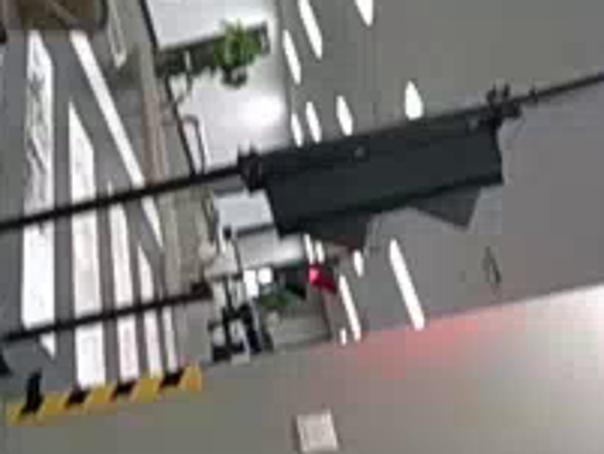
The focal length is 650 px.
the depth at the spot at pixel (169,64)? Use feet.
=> Around 24.9 feet.
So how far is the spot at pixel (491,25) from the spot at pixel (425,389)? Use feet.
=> It comes to 8.1 feet.
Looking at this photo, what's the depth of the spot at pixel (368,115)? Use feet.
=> The camera is 21.4 feet from the spot at pixel (368,115).
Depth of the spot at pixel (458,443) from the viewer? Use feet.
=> 7.3 feet or so.
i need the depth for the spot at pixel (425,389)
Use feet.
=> Around 7.7 feet.
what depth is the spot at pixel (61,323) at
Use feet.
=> 8.2 feet or so.
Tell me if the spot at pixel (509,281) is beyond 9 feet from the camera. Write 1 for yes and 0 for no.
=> 1
